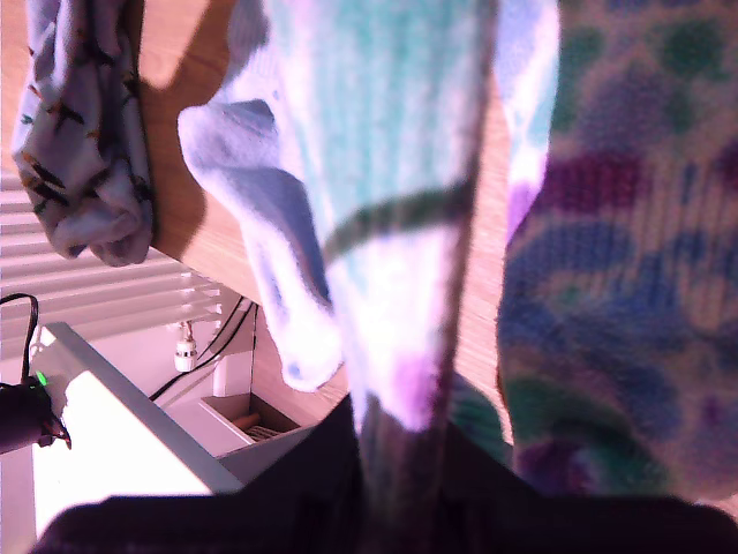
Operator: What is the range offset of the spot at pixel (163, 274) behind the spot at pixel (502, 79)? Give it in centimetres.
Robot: The difference in camera distance, the spot at pixel (163, 274) minus the spot at pixel (502, 79), is 113.1 centimetres.
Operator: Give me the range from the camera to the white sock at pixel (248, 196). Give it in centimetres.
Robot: The distance from the camera to the white sock at pixel (248, 196) comes out to 21.7 centimetres.
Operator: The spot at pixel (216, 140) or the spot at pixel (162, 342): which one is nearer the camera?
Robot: Between the spot at pixel (216, 140) and the spot at pixel (162, 342), the one closer to the camera is the spot at pixel (216, 140).
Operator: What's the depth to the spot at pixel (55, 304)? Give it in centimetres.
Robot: The spot at pixel (55, 304) lies at roughly 110.2 centimetres from the camera.
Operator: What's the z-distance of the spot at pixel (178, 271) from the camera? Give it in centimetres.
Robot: The camera sees the spot at pixel (178, 271) at a depth of 131.9 centimetres.
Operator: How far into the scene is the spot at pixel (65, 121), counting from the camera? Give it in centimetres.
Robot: Relative to the camera, the spot at pixel (65, 121) sits at a depth of 30.9 centimetres.
